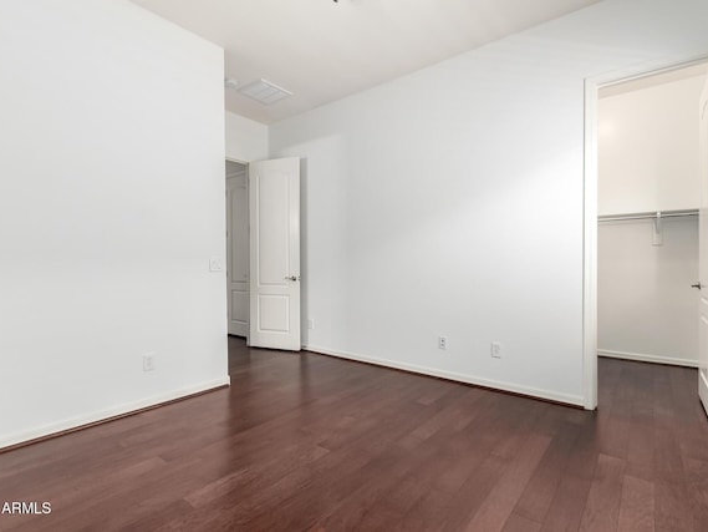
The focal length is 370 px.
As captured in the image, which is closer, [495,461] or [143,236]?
[495,461]

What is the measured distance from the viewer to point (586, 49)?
2787 millimetres

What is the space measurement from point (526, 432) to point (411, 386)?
1138mm

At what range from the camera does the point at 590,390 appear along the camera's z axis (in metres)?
2.78

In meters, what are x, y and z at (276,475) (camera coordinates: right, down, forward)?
(-0.40, 1.10, 1.97)

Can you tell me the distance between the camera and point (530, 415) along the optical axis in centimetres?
270

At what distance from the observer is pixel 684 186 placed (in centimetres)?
378

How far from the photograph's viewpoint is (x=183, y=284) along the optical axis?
317cm

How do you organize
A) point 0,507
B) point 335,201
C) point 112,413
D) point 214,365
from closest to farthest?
point 0,507 → point 112,413 → point 214,365 → point 335,201

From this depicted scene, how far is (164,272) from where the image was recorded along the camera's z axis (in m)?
3.05

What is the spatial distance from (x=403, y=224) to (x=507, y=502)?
266 cm

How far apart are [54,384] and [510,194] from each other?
3662 millimetres

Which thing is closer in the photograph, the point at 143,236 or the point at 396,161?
the point at 143,236

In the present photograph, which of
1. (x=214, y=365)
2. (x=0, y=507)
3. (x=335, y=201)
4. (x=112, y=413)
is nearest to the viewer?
(x=0, y=507)

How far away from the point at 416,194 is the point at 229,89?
7.87ft

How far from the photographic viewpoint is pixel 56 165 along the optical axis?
2.49 metres

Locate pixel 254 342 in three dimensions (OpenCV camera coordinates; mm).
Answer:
(-1314, 1007, 4972)

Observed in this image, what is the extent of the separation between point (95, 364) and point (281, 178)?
2.92 metres

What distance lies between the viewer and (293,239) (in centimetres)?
471

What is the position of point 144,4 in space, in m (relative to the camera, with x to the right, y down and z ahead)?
(-1.57, -1.97, 2.84)

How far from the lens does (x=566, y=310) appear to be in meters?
2.91

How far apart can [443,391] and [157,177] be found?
2.96 metres

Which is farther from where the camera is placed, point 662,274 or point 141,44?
point 662,274
